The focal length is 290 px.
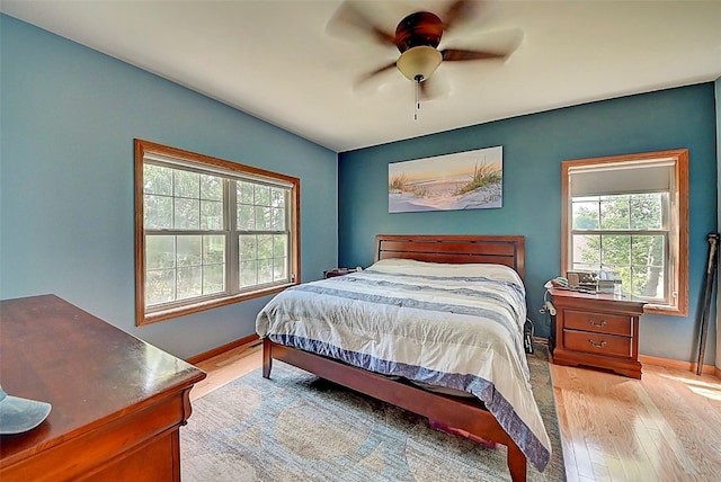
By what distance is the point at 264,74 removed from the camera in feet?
8.23

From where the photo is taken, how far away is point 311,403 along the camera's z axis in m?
2.17

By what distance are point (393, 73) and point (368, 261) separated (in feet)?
9.17

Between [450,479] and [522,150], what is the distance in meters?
3.34

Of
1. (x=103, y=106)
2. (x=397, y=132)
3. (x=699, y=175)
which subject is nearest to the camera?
(x=103, y=106)

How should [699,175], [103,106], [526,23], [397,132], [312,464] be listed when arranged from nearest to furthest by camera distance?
[312,464]
[526,23]
[103,106]
[699,175]
[397,132]

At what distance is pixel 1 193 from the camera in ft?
5.98

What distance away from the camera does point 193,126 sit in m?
2.81

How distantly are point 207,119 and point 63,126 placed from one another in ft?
3.65

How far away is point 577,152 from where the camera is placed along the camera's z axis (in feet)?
10.3

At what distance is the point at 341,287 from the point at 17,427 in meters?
2.05

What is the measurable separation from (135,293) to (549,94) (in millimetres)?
4216

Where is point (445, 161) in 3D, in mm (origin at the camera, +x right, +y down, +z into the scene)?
(1139, -1064, 3896)

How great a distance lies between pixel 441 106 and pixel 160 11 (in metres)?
2.50

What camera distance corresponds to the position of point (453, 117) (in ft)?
11.3

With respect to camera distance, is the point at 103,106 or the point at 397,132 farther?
the point at 397,132

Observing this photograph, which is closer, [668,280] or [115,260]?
[115,260]

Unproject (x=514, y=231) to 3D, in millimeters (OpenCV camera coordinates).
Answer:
(1844, -115, 3488)

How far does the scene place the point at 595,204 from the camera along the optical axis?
3.15m

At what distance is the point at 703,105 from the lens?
8.68ft

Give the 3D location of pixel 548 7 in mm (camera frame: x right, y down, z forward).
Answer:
(1132, -1411, 1756)

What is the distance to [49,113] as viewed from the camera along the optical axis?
200cm

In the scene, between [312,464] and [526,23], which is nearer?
[312,464]
